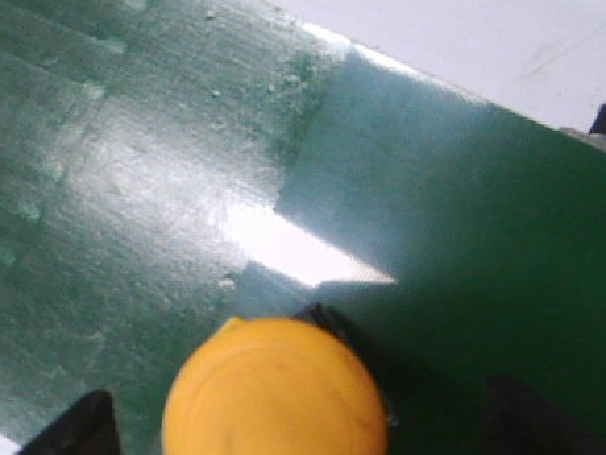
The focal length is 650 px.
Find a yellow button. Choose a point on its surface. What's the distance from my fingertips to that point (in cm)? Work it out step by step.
Where the fingertips would meet: pixel (309, 436), depth ≈ 11.7 cm
Yellow button: pixel (275, 418), depth ≈ 11.6 cm
Ahead = object depth − fingertip depth = 11.6 − 11.7 = -0.1 cm
Right of the fingertips ≈ -0.6 cm
Down from the fingertips ≈ -0.3 cm
Distance = √(ahead² + right² + down²) = √((-0.1)² + (-0.6)² + (-0.3)²) = 0.7 cm
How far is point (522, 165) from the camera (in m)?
0.181
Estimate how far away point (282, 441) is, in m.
0.114
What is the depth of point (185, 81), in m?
0.197
